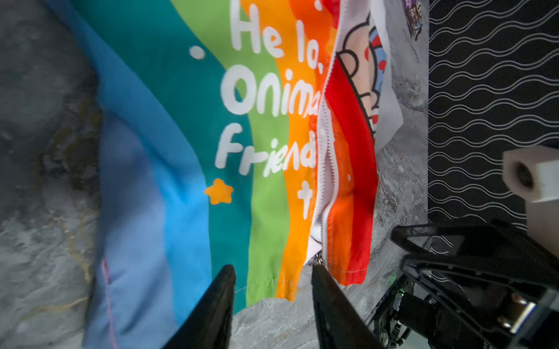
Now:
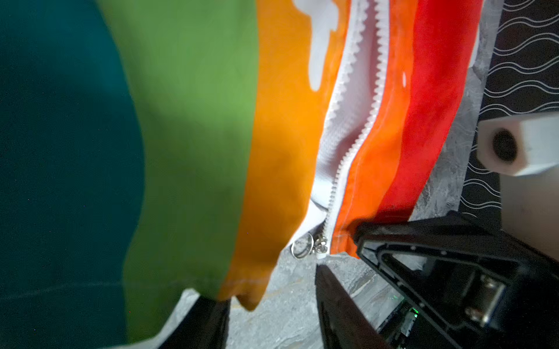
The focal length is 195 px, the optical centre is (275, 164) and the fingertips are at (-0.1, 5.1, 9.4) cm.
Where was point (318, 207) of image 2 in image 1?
[316, 241]
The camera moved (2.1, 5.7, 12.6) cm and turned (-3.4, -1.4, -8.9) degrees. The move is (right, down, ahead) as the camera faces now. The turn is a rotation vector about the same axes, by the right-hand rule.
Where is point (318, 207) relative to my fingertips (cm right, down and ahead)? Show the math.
Match in image 1: (316, 241)
Lens distortion: small, but non-square pixels can throw off triangulation
Depth ~ 13.3 cm
Right of the camera = (x - centre x) * depth / focal length = (318 - 275) * 13.3 / 195 = 2.9 cm
Down from the camera = (y - centre y) * depth / focal length = (207 - 164) * 13.3 / 195 = 2.9 cm
Offset = (right, down, depth) - fingertips = (2.9, 2.9, 13.3) - (-0.1, 5.1, 9.4) = (3.0, -2.2, 3.9) cm
Between the fingers? no
